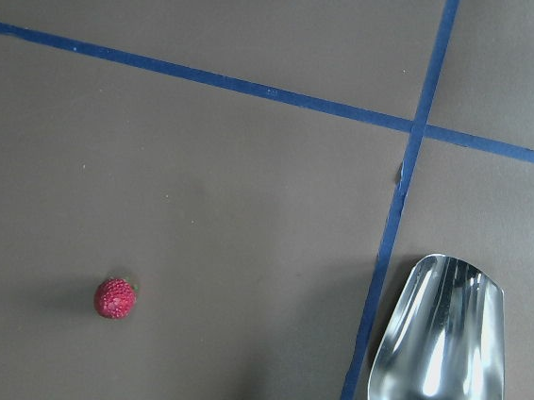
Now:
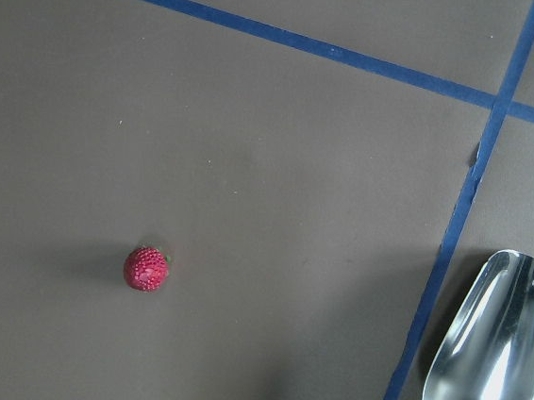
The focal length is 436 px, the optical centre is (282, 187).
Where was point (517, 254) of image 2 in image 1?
[443, 257]
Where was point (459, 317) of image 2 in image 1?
[396, 316]
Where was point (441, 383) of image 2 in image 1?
[386, 378]
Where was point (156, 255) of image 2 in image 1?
[123, 285]
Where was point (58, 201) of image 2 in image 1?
[30, 242]
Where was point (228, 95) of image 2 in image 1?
[180, 136]
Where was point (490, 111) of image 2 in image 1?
[409, 135]
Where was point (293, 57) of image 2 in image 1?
[235, 98]
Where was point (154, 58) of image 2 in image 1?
[111, 108]
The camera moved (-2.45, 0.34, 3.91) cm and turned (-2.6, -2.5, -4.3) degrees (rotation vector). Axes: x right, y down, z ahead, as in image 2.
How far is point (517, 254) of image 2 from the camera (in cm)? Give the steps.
Same point in image 1: (443, 257)
Lens distortion: small
With the camera's turn undone = (443, 257) rotated by (2.6, 2.5, 4.3) degrees = (459, 251)
Shift in x = 459 - 517 = -58 px
Pixels from centre = 459 - 282 = 177 px
Depth = (focal length * move right - pixels from centre * move ahead) / shift = (436 * (-2.45) - 177 * 3.91) / (-58) = (-1068.2 - 692.07) / (-58) = -1760.27 / (-58) = 30.3 cm
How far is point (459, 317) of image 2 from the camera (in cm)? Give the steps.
Same point in image 1: (396, 316)
Lens distortion: small
With the camera's turn undone = (396, 316) rotated by (2.6, 2.5, 4.3) degrees = (406, 305)
Shift in x = 406 - 459 = -53 px
Pixels from centre = 406 - 282 = 124 px
Depth = (focal length * move right - pixels from centre * move ahead) / shift = (436 * (-2.45) - 124 * 3.91) / (-53) = (-1068.2 - 484.84) / (-53) = -1553.04 / (-53) = 29.3 cm
